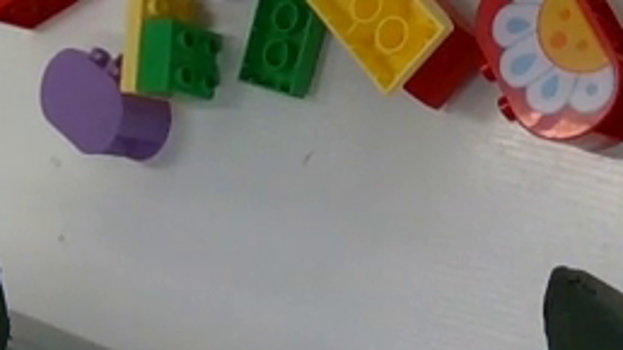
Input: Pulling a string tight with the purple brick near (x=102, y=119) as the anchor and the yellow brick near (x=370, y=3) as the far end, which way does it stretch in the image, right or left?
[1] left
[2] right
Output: [2]
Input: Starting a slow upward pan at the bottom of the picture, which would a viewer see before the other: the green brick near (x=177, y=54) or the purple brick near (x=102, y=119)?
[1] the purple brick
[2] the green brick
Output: [1]
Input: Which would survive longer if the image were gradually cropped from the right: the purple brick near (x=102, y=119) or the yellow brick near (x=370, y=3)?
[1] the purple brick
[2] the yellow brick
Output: [1]
